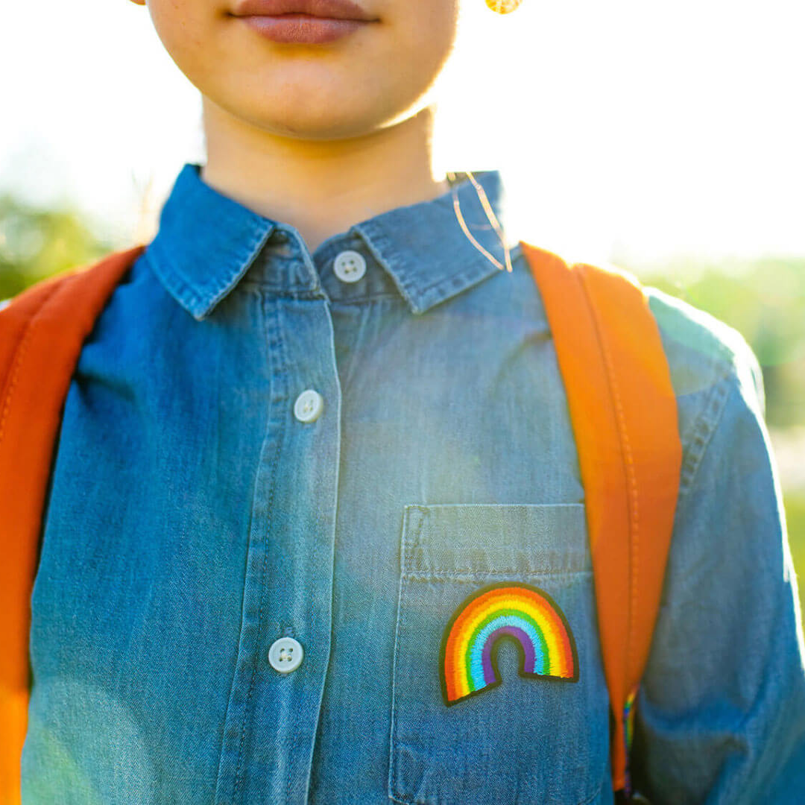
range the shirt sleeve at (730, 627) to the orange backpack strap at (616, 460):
8.1 centimeters.
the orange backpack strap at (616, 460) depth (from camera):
44.0 centimeters.
